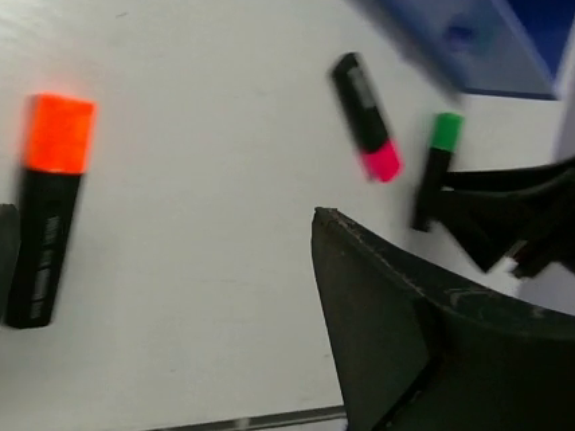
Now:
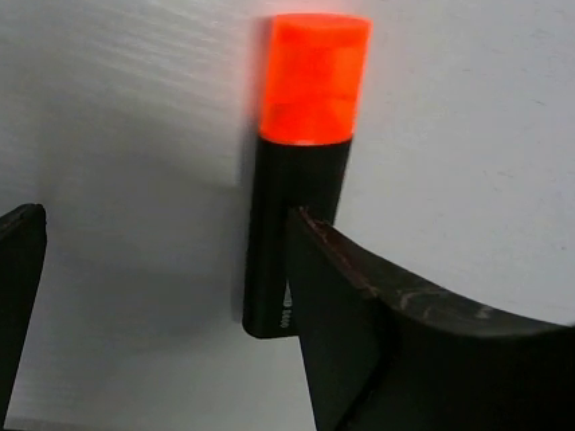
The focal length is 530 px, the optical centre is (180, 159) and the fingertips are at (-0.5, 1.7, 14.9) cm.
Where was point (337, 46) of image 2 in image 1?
[76, 113]
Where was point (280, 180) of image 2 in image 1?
[42, 197]
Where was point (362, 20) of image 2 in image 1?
[89, 102]
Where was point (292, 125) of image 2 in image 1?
[49, 159]
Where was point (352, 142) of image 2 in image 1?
[88, 176]
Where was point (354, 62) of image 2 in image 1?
[86, 124]
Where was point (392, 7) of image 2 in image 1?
[106, 94]
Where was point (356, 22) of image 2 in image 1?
[86, 102]
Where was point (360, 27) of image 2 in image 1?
[89, 105]
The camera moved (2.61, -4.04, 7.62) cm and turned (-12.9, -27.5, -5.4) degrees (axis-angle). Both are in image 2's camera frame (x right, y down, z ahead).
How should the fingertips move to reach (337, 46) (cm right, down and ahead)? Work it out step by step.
Match in image 1: (76, 113)
Lens distortion: small
With the camera's turn undone = (76, 113) rotated by (12.9, 27.5, 5.4) degrees = (349, -15)
Shift in y = -15 - 46 = -61 px
Pixels from centre = -15 - 159 = -174 px
Depth = (focal length · move down - pixels from centre · move ahead) / shift = (530 · (-4.04) - (-174) · 7.62) / (-61) = (-2141.2 - (-1325.88)) / (-61) = -815.32 / (-61) = 13.4 cm
Right of the camera = (x - centre x) · depth / focal length = (337 - 180) · 13.4 / 530 = 4.0 cm
Down from the camera = (y - centre y) · depth / focal length = (46 - 159) · 13.4 / 530 = -2.9 cm
From the fingertips = (right, down, depth) - fingertips = (4.0, -2.9, 13.4) - (-0.5, 1.7, 14.9) = (4.5, -4.6, -1.5) cm
Is that point where the fingertips would close? no
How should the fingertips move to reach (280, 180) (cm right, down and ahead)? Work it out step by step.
Match in image 1: (42, 197)
Lens distortion: small
With the camera's turn undone = (42, 197) rotated by (12.9, 27.5, 5.4) degrees = (305, 74)
Shift in y = 74 - 180 = -106 px
Pixels from centre = 74 - 159 = -85 px
Depth = (focal length · move down - pixels from centre · move ahead) / shift = (530 · (-4.04) - (-85) · 7.62) / (-106) = (-2141.2 - (-647.7)) / (-106) = -1493.5 / (-106) = 14.1 cm
Right of the camera = (x - centre x) · depth / focal length = (280 - 180) · 14.1 / 530 = 2.7 cm
Down from the camera = (y - centre y) · depth / focal length = (180 - 159) · 14.1 / 530 = 0.6 cm
From the fingertips = (right, down, depth) - fingertips = (2.7, 0.6, 14.1) - (-0.5, 1.7, 14.9) = (3.2, -1.1, -0.8) cm
Is that point where the fingertips would close? maybe
